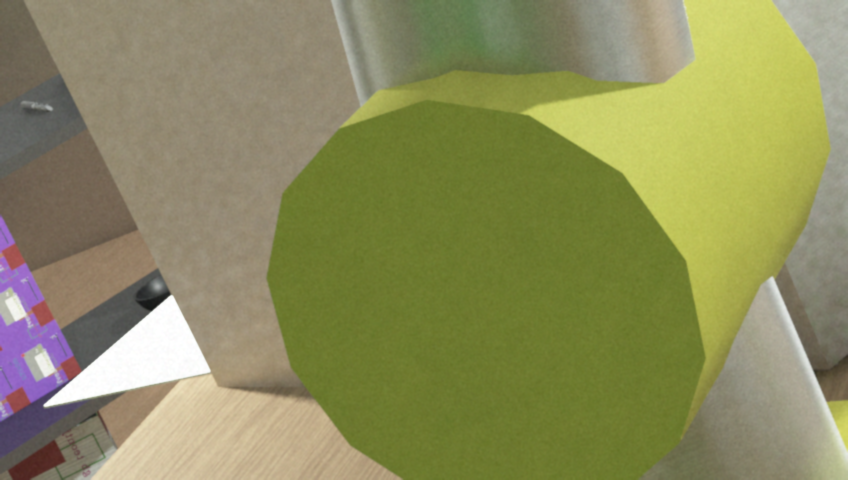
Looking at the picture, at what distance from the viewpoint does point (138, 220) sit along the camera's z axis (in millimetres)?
977

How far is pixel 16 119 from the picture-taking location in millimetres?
2576

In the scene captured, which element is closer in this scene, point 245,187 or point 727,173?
point 727,173

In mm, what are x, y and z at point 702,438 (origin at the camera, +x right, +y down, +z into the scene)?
(63, 45, 550)

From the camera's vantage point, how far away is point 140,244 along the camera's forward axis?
13.577 ft

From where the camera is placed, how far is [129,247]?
4153mm

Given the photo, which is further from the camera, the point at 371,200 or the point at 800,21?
the point at 800,21

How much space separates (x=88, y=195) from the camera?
4.24 meters

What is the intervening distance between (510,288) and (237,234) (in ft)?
1.37

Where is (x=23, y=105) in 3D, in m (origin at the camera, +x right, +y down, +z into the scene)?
(-0.428, -0.144, 2.601)

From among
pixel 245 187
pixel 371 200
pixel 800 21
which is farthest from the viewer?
pixel 245 187

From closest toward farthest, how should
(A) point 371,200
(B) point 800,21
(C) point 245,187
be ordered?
(A) point 371,200, (B) point 800,21, (C) point 245,187

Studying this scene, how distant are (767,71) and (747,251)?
0.05 metres

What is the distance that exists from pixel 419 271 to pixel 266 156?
36.5 cm

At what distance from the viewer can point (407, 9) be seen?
0.52 metres

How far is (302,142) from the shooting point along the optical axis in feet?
2.85

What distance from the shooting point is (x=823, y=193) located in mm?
744

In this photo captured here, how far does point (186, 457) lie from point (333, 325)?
1.320 feet

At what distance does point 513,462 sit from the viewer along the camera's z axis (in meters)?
0.54

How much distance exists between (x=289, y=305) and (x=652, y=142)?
92 mm

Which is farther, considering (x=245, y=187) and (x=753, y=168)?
(x=245, y=187)

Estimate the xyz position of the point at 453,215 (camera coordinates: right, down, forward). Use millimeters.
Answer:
(6, -5, 520)

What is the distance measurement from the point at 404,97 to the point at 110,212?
3.76 metres
